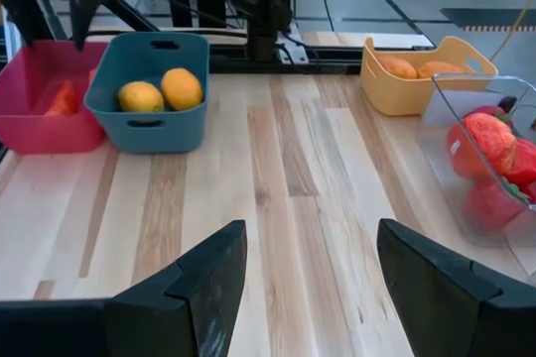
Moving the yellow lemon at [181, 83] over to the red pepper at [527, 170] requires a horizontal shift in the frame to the right.
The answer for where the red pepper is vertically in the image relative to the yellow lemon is down.
